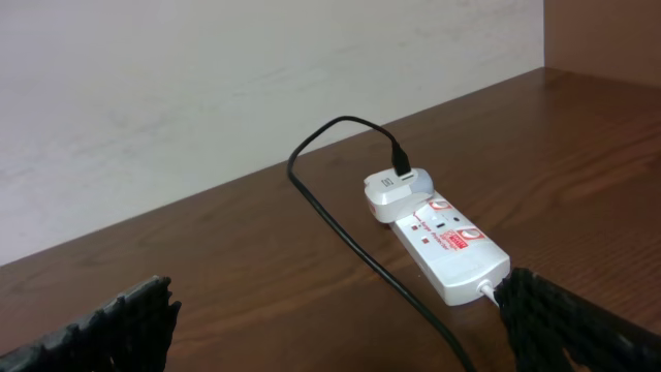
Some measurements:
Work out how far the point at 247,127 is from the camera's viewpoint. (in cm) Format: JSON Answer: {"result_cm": 58.7}
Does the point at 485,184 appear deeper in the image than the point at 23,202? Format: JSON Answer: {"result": false}
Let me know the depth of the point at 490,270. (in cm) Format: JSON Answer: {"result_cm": 26.6}
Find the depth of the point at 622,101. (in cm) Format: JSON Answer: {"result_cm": 47.1}
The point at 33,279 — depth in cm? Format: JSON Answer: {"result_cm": 51.8}
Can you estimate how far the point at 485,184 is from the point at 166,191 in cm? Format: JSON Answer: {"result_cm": 51.9}
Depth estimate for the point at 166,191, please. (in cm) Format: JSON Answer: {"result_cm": 60.0}
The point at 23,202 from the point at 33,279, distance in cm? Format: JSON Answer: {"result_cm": 13.0}
